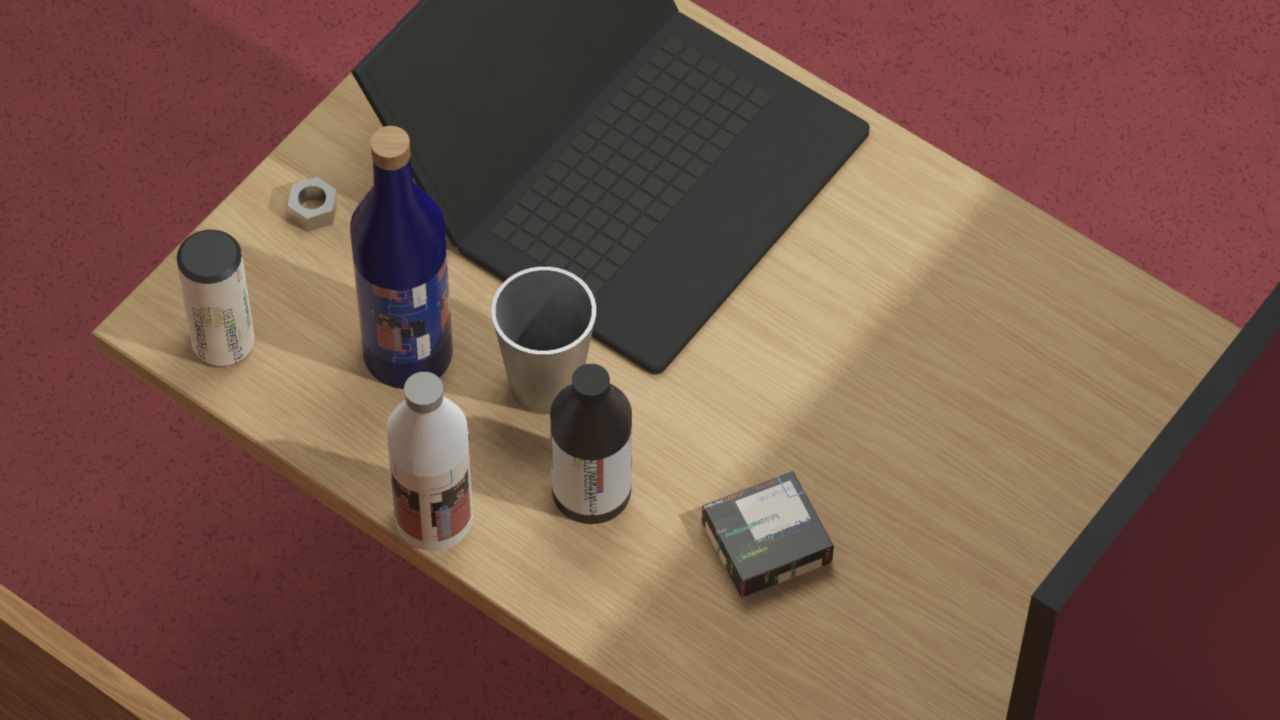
**Give me the depth of the bottle at x=591, y=447.**
Maybe 286 centimetres.

**What's the range from the camera to the nut at x=311, y=193?**
Its depth is about 312 centimetres.

**is the cup at x=542, y=332 closer than 700 centimetres to the camera**
Yep

**Say the depth of the box at x=767, y=534.**
I'd estimate 292 centimetres.

**Depth of the spot at x=715, y=272 from the viewer?**
It's 308 centimetres away.

**How far away from the viewer does the spot at x=1237, y=165 sit?**
Around 394 centimetres.

**Tell me the distance from the viewpoint to the spot at x=657, y=368.**
It's roughly 303 centimetres from the lens.

**please estimate depth for the spot at x=706, y=143**
It's about 315 centimetres away.

